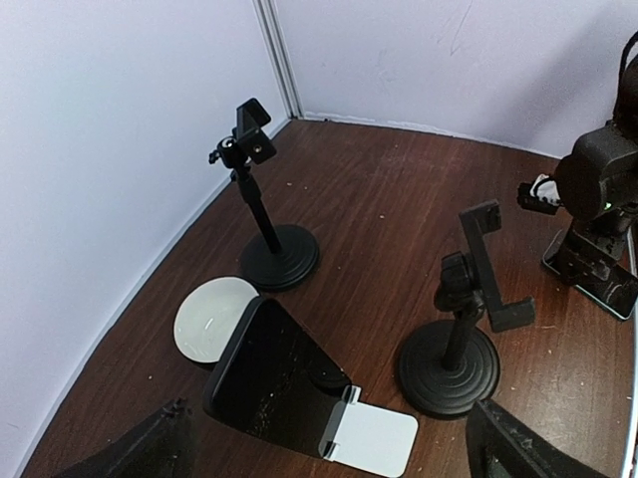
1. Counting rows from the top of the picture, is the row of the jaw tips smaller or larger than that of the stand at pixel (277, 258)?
larger
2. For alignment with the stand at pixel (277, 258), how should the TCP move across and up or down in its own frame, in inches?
2.9in to the left, then 4.3in down
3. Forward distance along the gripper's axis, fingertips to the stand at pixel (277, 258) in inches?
roughly 13.5in
